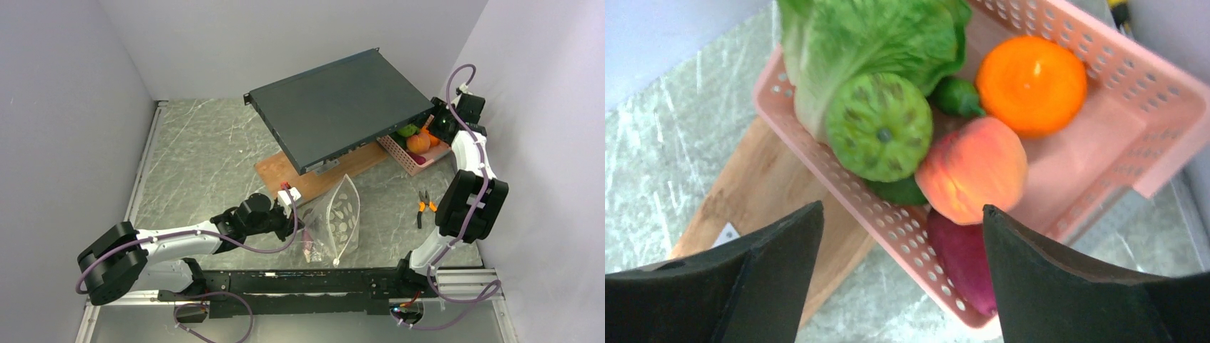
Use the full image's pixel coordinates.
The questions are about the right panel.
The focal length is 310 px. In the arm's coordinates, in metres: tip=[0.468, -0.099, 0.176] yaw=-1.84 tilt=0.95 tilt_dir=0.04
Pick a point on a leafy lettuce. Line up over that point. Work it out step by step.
Leafy lettuce: at (876, 36)
Spot straight below the gripper: (944, 198)
Error right in the image ~ -0.045 m
Error up in the image ~ 0.114 m
Image right, in the arm's axes = (cos(yaw), sin(yaw)) = (cos(-1.84), sin(-1.84)) = (-0.266, -0.964)
Image up, in the arm's axes = (-sin(yaw), cos(yaw)) = (0.964, -0.266)
Move = error right * image right + error up * image up = -0.045 * (-0.266, -0.964) + 0.114 * (0.964, -0.266) = (0.122, 0.013) m
New position = tip + move = (0.468, -0.099) + (0.122, 0.013) = (0.590, -0.086) m
Length of the move = sqrt(0.122**2 + 0.013**2) = 0.123 m
Lined up to begin with (within 0.02 m)? 0.123 >= 0.02, so no
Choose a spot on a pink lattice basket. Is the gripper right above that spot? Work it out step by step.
Pink lattice basket: at (1104, 136)
Spot straight below the gripper: (944, 198)
Error right in the image ~ 0.110 m
Error up in the image ~ 0.050 m
Image right, in the arm's axes = (cos(yaw), sin(yaw)) = (cos(-1.84), sin(-1.84)) = (-0.266, -0.964)
Image up, in the arm's axes = (-sin(yaw), cos(yaw)) = (0.964, -0.266)
Move = error right * image right + error up * image up = 0.110 * (-0.266, -0.964) + 0.050 * (0.964, -0.266) = (0.019, -0.119) m
New position = tip + move = (0.468, -0.099) + (0.019, -0.119) = (0.487, -0.218) m
Length of the move = sqrt(0.019**2 + (-0.119)**2) = 0.121 m
Lined up (within 0.02 m)? 0.121 >= 0.02, so no
